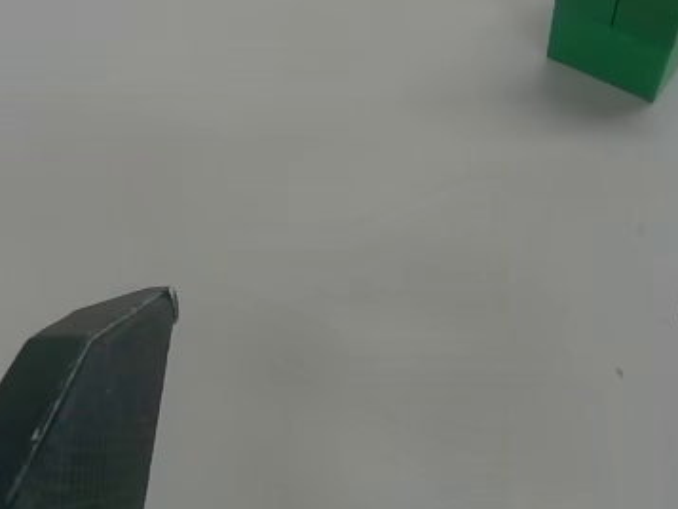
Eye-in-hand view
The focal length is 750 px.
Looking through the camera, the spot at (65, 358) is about 7.1 centimeters away.
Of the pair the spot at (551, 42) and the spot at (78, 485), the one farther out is the spot at (551, 42).
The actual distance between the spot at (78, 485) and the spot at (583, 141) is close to 15.0 centimeters.
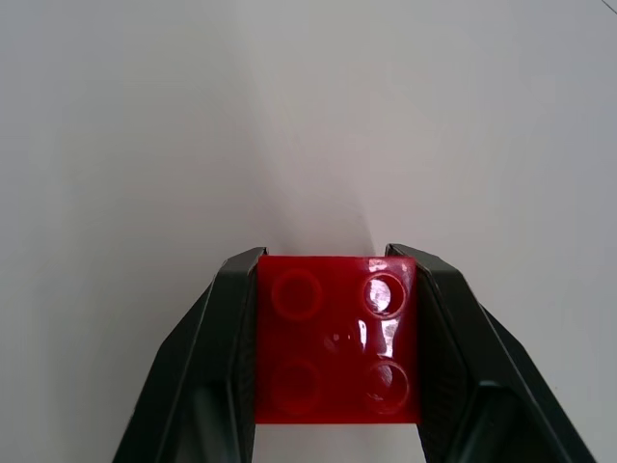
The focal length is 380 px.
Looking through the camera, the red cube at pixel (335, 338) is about 7.2 centimeters away.
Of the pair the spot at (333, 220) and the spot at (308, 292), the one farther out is the spot at (333, 220).
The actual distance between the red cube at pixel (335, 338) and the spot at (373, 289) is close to 1.2 centimeters.
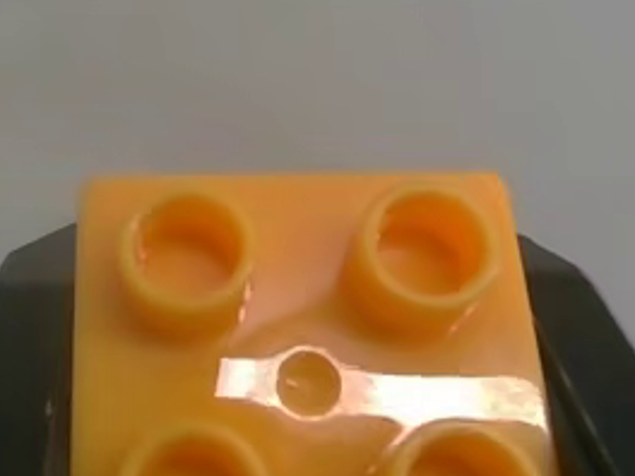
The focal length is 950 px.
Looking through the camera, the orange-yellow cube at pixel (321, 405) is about 7.0 centimeters away.
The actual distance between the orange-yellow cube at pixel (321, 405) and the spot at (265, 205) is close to 1.6 centimeters.
